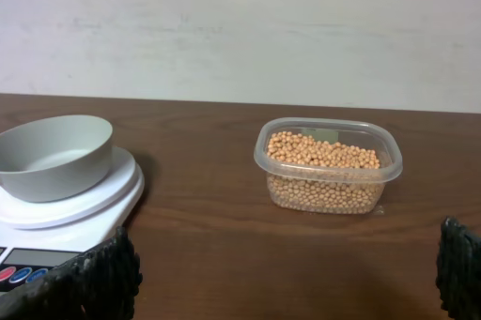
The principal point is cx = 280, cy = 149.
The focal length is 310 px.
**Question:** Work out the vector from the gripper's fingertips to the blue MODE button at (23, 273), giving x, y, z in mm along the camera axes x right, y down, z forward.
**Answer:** -219, 71, 163

